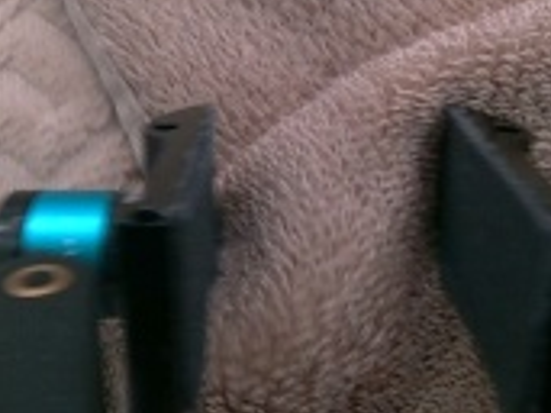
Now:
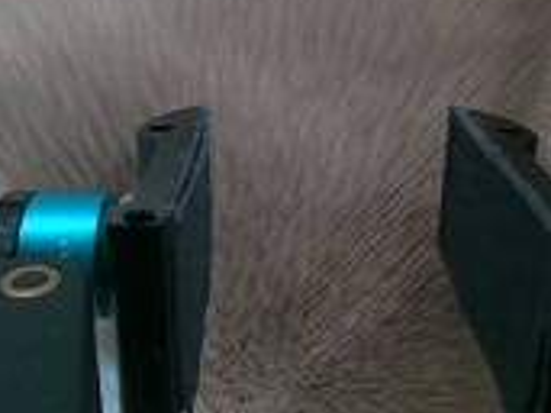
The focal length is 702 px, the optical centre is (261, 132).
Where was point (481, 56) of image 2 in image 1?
[229, 288]
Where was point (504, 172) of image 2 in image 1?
on the gripper
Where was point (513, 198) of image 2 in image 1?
on the gripper
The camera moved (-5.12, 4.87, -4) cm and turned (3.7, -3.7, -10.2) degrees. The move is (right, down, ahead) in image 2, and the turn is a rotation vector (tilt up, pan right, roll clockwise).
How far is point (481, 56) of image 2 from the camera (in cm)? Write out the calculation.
In image 1: (229, 288)
Lens distortion: small
With the camera's turn undone = (229, 288) rotated by (-3.7, 3.7, 10.2) degrees = (242, 331)
Parallax in y = 331 − 56 = 275 px
Pixels from centre = 331 − 132 = 199 px
Depth = (focal length × move down − pixels from centre × move ahead) / parallax = (702 × 4.87 − 199 × (-4)) / 275 = (3418.74 − (-796)) / 275 = 4214.74 / 275 = 15.3 cm
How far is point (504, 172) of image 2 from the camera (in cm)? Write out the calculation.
In image 1: it moves with the camera, so can't triangulate
Depth ≈ 8.6 cm
